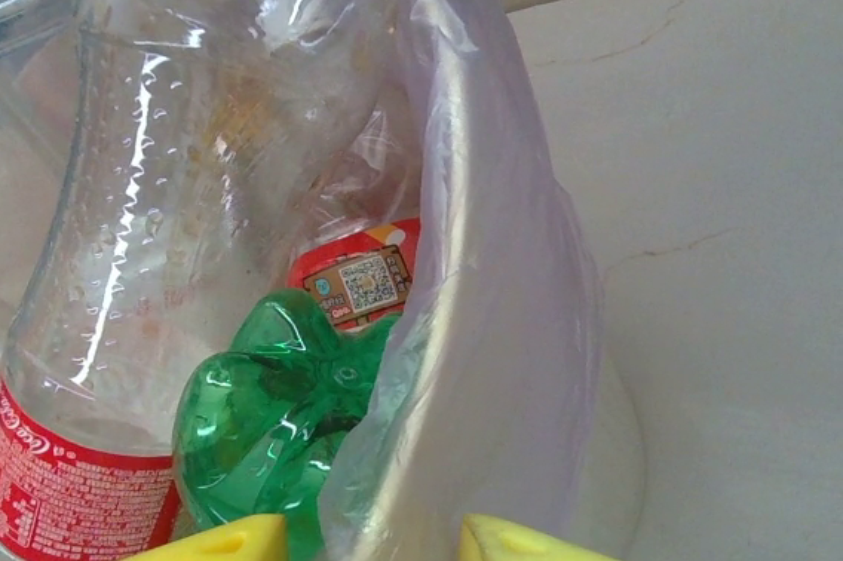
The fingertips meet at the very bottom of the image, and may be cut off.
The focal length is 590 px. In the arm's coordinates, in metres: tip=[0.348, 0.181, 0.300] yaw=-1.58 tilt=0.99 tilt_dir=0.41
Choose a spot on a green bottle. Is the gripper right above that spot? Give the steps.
Green bottle: at (272, 425)
Going straight down, the gripper lands at: (373, 543)
Gap right in the picture ≈ -0.020 m
Gap up in the picture ≈ 0.022 m
Picture right, in the arm's axes = (cos(yaw), sin(yaw)) = (cos(-1.58), sin(-1.58)) = (-0.009, -1.000)
Picture up, in the arm's axes = (-sin(yaw), cos(yaw)) = (1.000, -0.009)
Move = gap right * picture right + gap up * picture up = -0.020 * (-0.009, -1.000) + 0.022 * (1.000, -0.009) = (0.022, 0.020) m
New position = tip + move = (0.348, 0.181) + (0.022, 0.020) = (0.370, 0.201) m
Length of the move = sqrt(0.022^2 + 0.020^2) = 0.030 m
Lined up (within 0.02 m)? 0.030 >= 0.02, so no
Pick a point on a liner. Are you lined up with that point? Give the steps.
Liner: at (487, 276)
Going straight down, the gripper lands at: (373, 543)
Gap right in the picture ≈ 0.024 m
Gap up in the picture ≈ 0.042 m
Picture right, in the arm's axes = (cos(yaw), sin(yaw)) = (cos(-1.58), sin(-1.58)) = (-0.009, -1.000)
Picture up, in the arm's axes = (-sin(yaw), cos(yaw)) = (1.000, -0.009)
Move = gap right * picture right + gap up * picture up = 0.024 * (-0.009, -1.000) + 0.042 * (1.000, -0.009) = (0.042, -0.024) m
New position = tip + move = (0.348, 0.181) + (0.042, -0.024) = (0.390, 0.157) m
Length of the move = sqrt(0.042^2 + (-0.024)^2) = 0.048 m
Lined up (within 0.02 m)? 0.048 >= 0.02, so no
